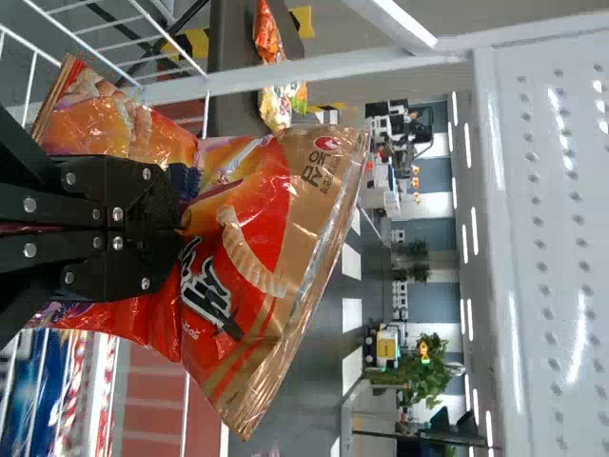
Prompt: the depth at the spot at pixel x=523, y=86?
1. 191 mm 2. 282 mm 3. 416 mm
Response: 2

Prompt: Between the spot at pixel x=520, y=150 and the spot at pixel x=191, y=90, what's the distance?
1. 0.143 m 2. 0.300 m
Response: 2

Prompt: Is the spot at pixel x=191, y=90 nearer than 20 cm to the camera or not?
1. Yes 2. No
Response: 2

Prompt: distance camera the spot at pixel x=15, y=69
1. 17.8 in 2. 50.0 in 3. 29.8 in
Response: 2

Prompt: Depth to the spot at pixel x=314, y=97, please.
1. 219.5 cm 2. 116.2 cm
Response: 1

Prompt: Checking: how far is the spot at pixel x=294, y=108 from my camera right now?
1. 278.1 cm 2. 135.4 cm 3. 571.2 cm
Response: 2

